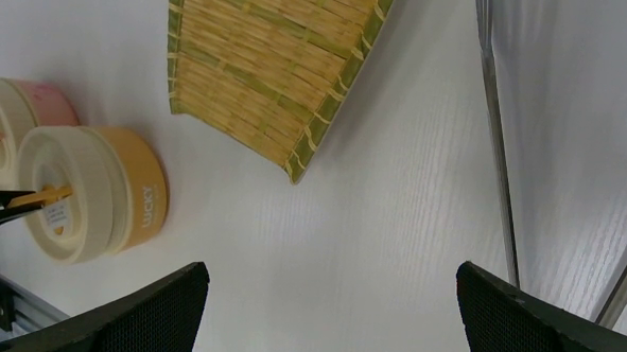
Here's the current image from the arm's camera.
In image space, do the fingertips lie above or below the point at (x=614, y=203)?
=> Below.
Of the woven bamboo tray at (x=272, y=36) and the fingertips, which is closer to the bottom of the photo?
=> The fingertips.
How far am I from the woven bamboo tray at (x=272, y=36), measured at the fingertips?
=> Roughly 7.6 inches.
